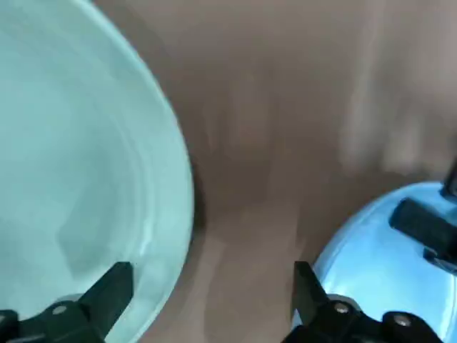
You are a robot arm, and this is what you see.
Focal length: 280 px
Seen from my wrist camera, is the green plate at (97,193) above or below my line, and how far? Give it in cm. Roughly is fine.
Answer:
Up by 4cm.
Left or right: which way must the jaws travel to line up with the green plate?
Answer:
Left.
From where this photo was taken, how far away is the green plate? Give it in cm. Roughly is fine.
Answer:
14cm.
